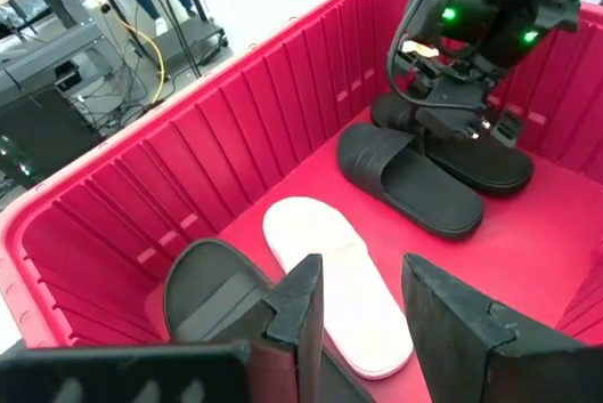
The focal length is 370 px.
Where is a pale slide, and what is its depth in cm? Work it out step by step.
Location: (337, 276)
Edge pixels: (284, 199), (401, 368)
Apparent size = √((401 - 284)² + (368 - 199)²) = 206 px
Actual size ≈ 24.6 cm
Distance = focal length × actual size / apparent size = 370 × 24.6 / 206 = 44.2 cm
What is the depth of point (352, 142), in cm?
52.8
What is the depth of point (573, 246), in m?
0.432
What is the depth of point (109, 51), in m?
2.313
